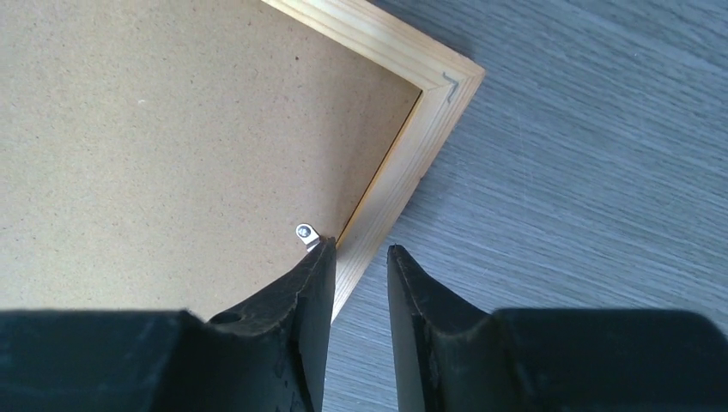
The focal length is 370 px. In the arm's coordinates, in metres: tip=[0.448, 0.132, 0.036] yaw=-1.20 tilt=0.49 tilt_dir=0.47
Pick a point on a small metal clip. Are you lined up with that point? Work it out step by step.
Small metal clip: at (306, 233)
Spot straight below the gripper: (359, 241)
Offset right in the image: about -0.025 m
Offset up in the image: about -0.003 m
Image right, in the arm's axes = (cos(yaw), sin(yaw)) = (cos(-1.20), sin(-1.20)) = (0.362, -0.932)
Image up, in the arm's axes = (-sin(yaw), cos(yaw)) = (0.932, 0.362)
Move = offset right * image right + offset up * image up = -0.025 * (0.362, -0.932) + (-0.003) * (0.932, 0.362) = (-0.012, 0.022) m
Target = tip + move = (0.448, 0.132) + (-0.012, 0.022) = (0.436, 0.154) m
Length of the move = sqrt((-0.012)^2 + 0.022^2) = 0.025 m
Lined up (within 0.02 m)? 0.025 >= 0.02, so no
